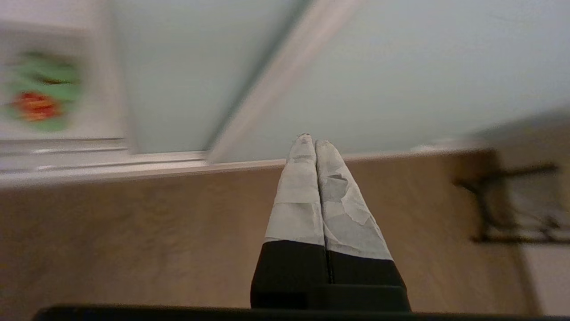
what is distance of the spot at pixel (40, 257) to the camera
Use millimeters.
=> 689 millimeters
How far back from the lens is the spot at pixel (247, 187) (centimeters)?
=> 95.8 centimeters
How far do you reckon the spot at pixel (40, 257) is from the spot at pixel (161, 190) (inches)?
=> 12.4 inches
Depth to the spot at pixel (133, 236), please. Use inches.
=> 31.0 inches
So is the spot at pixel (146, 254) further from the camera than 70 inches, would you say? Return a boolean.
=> false
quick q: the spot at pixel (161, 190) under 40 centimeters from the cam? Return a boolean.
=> false
